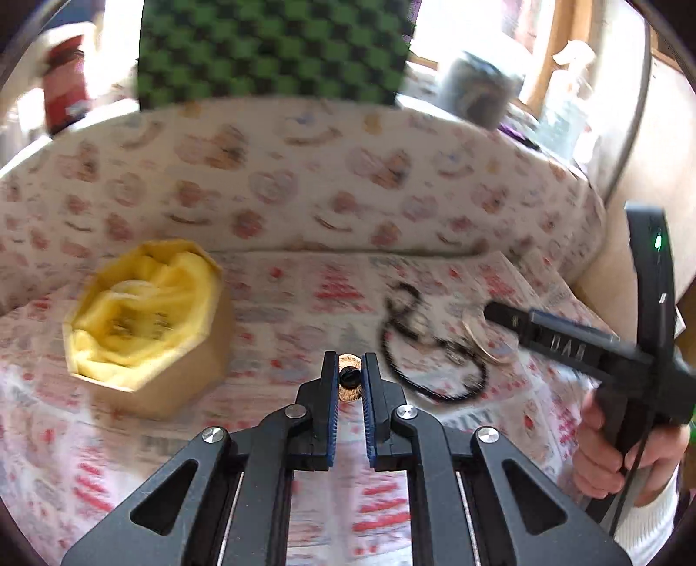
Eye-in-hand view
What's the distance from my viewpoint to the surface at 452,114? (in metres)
About 0.202 m.
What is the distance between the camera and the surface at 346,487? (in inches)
Looks like 4.7 in.
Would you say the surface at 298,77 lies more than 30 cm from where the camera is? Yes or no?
No.
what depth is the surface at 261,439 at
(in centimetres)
I'd estimate 6.4 cm.
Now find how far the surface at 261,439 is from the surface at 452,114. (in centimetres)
Best guess: 28.4 cm.
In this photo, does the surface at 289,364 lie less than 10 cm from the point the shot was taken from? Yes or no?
No.
